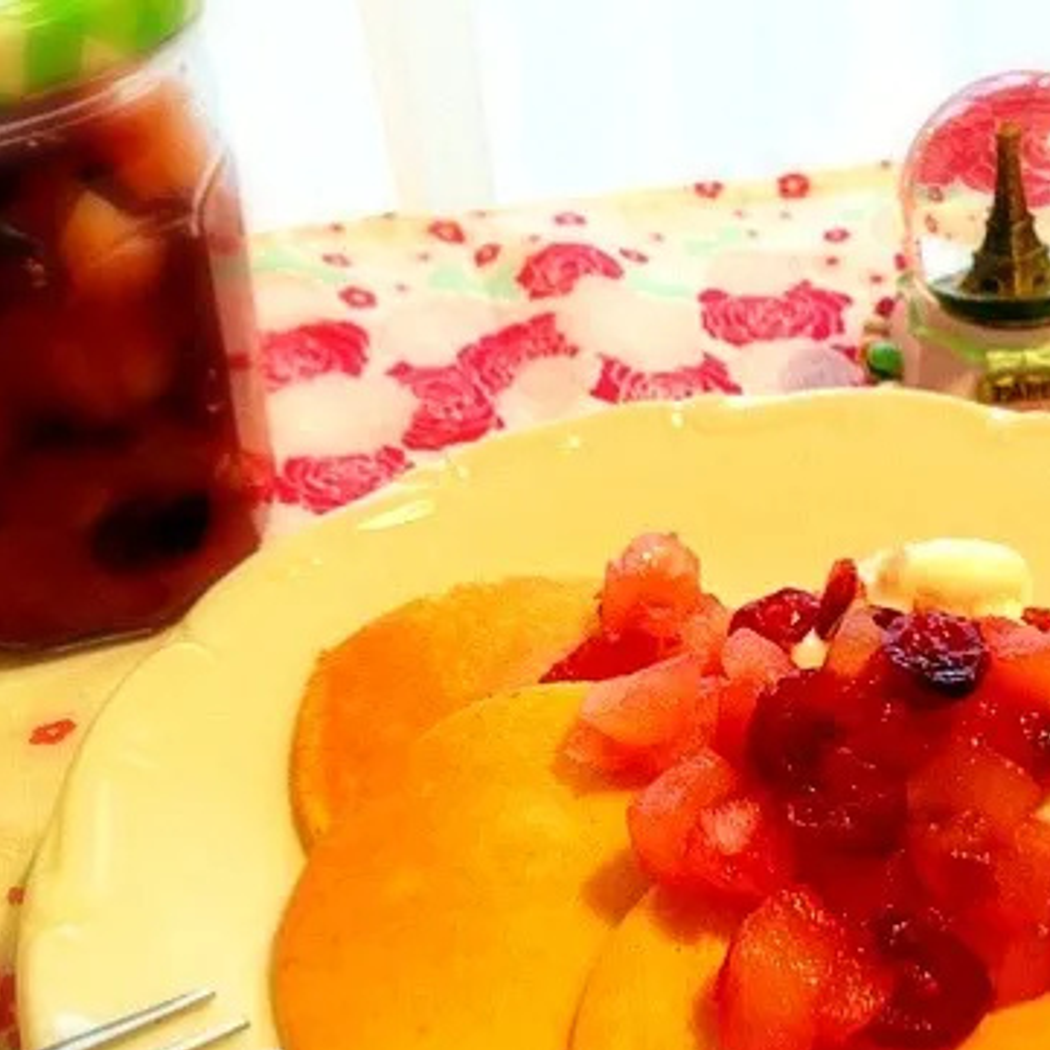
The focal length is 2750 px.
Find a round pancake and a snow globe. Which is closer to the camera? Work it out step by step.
Round pancake: at (461, 961), depth ~ 36.5 cm
Snow globe: at (1016, 254), depth ~ 51.0 cm
Comparison: 36.5 < 51.0
Closer to the camera: round pancake
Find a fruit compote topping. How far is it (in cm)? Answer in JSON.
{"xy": [949, 842], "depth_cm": 36.4}
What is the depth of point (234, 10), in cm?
68.7
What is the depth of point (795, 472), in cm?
46.2
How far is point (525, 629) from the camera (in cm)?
42.5
